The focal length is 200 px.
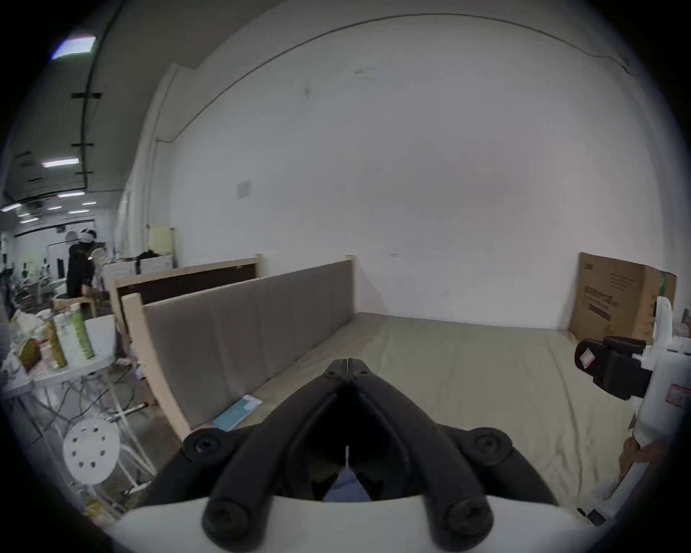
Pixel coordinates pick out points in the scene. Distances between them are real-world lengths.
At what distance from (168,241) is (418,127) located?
141.28 inches

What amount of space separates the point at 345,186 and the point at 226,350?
1.181 meters

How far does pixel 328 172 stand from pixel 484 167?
1.014 metres

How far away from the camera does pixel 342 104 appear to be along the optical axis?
116.5cm

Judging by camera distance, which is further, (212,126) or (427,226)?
(212,126)

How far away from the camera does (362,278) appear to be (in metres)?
1.339

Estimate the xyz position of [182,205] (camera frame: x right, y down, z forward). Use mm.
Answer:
(-2499, -1104, 2355)

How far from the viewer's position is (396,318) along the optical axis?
4.055 ft

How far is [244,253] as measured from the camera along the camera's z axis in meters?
1.804

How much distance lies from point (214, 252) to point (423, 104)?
246.3cm

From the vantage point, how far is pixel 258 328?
0.594m

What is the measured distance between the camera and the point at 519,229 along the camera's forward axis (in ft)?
2.865

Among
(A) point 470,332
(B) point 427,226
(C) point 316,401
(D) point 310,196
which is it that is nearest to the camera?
(C) point 316,401

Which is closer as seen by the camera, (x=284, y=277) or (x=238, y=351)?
(x=238, y=351)

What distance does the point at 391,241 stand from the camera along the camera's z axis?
47.90 inches

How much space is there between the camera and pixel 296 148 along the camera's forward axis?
1383 millimetres

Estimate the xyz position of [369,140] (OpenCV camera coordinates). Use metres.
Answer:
(0.155, -0.900, 1.152)

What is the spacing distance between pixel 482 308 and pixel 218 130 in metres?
3.226

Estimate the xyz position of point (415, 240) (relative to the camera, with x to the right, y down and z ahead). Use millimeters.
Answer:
(414, -220, 1155)

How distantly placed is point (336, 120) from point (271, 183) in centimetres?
73.9

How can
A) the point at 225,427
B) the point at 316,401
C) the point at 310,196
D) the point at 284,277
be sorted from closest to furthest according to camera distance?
the point at 316,401 < the point at 225,427 < the point at 284,277 < the point at 310,196

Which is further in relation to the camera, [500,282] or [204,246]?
[204,246]

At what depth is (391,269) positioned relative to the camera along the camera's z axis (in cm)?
124.7
